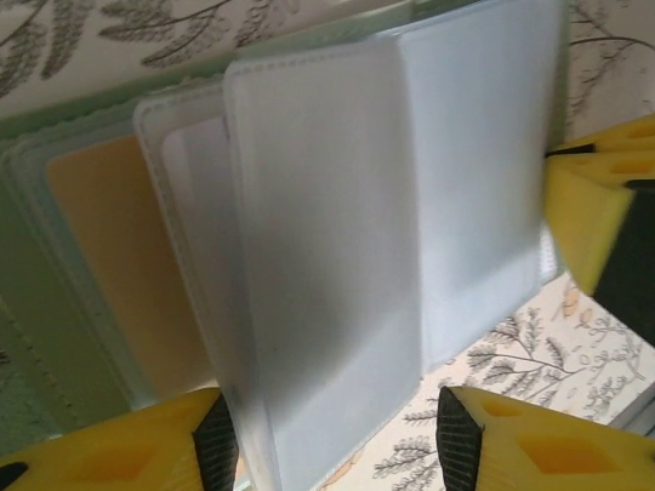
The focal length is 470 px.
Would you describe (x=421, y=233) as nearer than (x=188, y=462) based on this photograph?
No

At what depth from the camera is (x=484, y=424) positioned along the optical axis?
73mm

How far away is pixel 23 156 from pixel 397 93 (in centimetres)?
7.5

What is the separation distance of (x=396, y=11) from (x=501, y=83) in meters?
0.04

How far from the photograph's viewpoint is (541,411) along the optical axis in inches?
3.04

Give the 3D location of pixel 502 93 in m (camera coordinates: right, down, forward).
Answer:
(0.047, -0.041, 0.125)

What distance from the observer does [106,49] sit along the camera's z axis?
0.266 feet

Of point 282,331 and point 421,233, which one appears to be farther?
point 421,233

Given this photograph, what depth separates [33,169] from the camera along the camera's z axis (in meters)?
0.08

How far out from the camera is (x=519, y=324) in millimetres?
178

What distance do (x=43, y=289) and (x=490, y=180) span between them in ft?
0.37

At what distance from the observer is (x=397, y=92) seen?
10.5 cm

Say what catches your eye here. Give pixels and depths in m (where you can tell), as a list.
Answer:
- raised clear sleeve [314, 260]
- orange card [107, 260]: 0.092 m

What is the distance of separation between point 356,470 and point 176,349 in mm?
82

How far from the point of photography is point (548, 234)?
0.16 m

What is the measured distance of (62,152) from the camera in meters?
0.08

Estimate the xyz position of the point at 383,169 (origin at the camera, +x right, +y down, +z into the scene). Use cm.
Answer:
(1.3, -1.7, 10.7)
